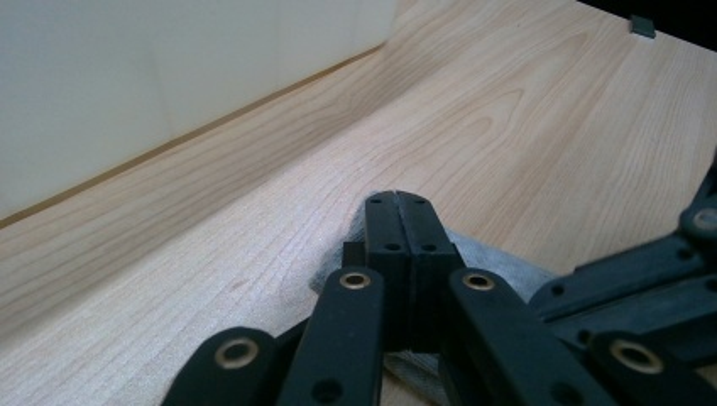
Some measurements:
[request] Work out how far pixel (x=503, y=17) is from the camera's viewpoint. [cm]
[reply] 31.6cm.
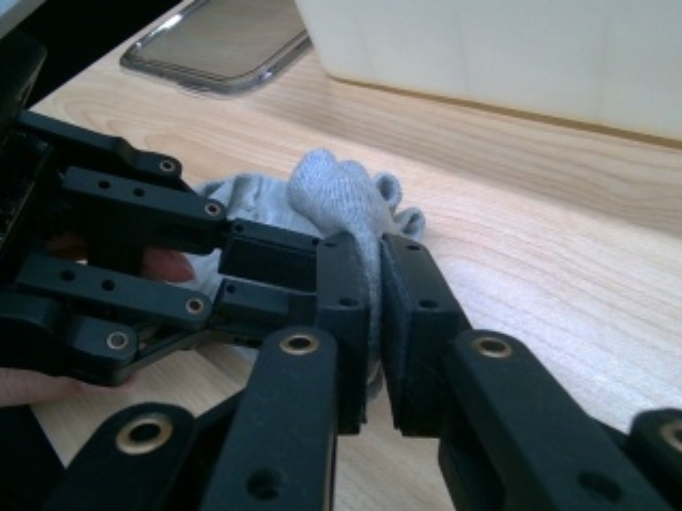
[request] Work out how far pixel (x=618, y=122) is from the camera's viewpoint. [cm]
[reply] 17.7cm.
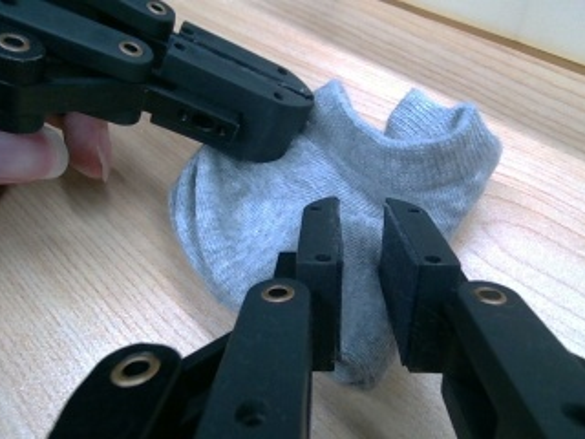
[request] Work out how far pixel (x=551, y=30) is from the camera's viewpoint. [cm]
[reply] 14.2cm.
